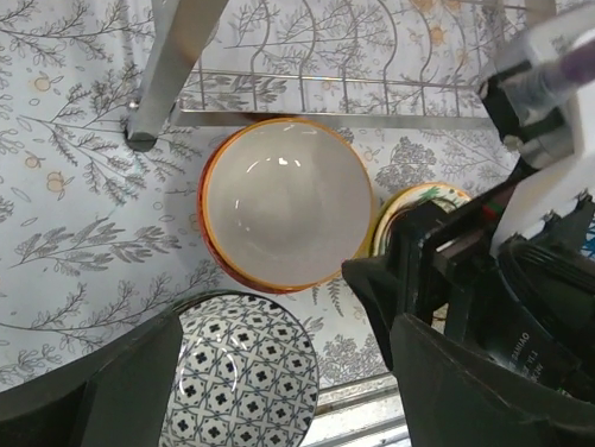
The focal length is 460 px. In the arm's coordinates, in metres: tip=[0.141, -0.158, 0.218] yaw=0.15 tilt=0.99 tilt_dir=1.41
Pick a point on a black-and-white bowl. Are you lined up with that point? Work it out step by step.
Black-and-white bowl: pixel (241, 407)
Where the gripper would land if it went straight down: (196, 306)
Gap right in the image: about 0.041 m
Gap up in the image: about -0.071 m
Image right, in the arm's axes = (cos(yaw), sin(yaw)) = (cos(0.15), sin(0.15)) = (0.989, 0.149)
Image up, in the arm's axes = (-sin(yaw), cos(yaw)) = (-0.149, 0.989)
Move = gap right * image right + gap up * image up = 0.041 * (0.989, 0.149) + (-0.071) * (-0.149, 0.989) = (0.051, -0.064) m
Target = tip + move = (0.141, -0.158) + (0.051, -0.064) = (0.192, -0.222) m
Distance to move = sqrt(0.051^2 + (-0.064)^2) = 0.082 m
Lined up (within 0.02 m)? 0.082 >= 0.02, so no
